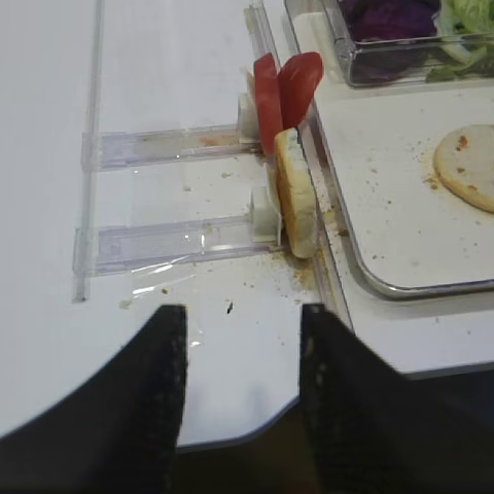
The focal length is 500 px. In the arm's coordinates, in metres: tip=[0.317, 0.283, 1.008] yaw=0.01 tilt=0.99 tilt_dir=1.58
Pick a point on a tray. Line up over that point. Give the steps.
Tray: at (422, 244)
Where the gripper would land: (241, 483)
Offset right in the image ≈ 0.136 m
Offset up in the image ≈ 0.154 m
Image right, in the arm's axes = (cos(yaw), sin(yaw)) = (cos(0.01), sin(0.01)) = (1.000, 0.010)
Image up, in the arm's axes = (-sin(yaw), cos(yaw)) = (-0.010, 1.000)
Move = offset right * image right + offset up * image up = 0.136 * (1.000, 0.010) + 0.154 * (-0.010, 1.000) = (0.134, 0.155) m
Target = tip + move = (0.317, 0.283) + (0.134, 0.155) = (0.451, 0.438) m
Distance to move = sqrt(0.134^2 + 0.155^2) = 0.205 m
Lined up before the move (within 0.02 m)? 0.205 >= 0.02, so no
